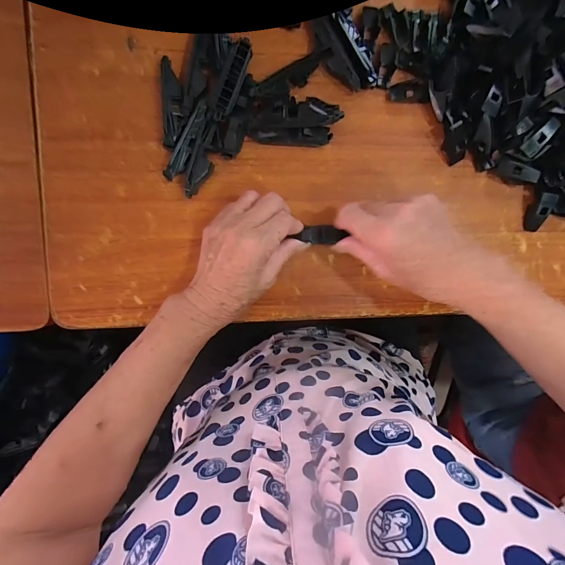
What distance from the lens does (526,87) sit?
322 millimetres

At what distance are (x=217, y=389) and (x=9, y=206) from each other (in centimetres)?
28.7

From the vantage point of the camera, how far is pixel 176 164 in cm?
30.7

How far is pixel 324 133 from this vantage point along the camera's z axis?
32.7cm

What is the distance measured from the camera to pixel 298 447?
236mm

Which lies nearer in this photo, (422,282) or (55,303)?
(422,282)

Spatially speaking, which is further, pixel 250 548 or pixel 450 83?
pixel 450 83

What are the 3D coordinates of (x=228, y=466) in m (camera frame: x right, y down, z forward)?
(-0.038, 0.130, 0.236)

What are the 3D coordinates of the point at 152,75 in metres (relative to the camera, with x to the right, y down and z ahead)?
(-0.123, -0.197, 0.316)

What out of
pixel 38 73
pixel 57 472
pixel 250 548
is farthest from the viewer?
pixel 38 73

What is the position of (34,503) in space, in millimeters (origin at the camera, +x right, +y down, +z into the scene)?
(-174, 155, 234)

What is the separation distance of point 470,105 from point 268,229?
0.241 m

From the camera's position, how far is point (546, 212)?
0.351 m

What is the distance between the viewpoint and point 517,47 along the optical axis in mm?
316

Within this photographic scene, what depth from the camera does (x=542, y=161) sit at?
0.349 metres

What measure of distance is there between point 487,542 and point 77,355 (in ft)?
2.368

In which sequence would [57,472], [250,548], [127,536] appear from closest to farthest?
[250,548]
[127,536]
[57,472]

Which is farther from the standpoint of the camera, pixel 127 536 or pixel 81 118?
pixel 81 118

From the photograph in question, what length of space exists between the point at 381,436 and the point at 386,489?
44 millimetres

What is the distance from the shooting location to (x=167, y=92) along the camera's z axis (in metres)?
0.306

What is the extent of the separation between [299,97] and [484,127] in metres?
0.186

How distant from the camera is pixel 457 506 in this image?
0.183 metres

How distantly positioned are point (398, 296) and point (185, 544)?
28.2cm
